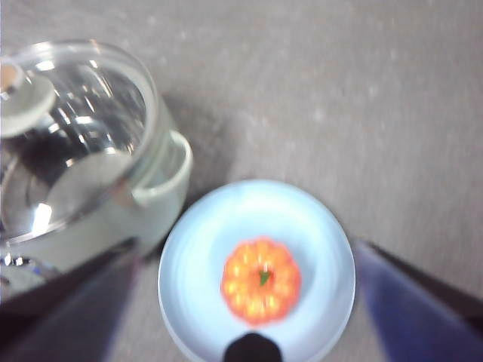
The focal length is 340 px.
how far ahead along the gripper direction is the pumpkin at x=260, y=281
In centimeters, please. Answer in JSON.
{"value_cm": 13.8}
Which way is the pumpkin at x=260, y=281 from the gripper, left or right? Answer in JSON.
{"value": "right"}
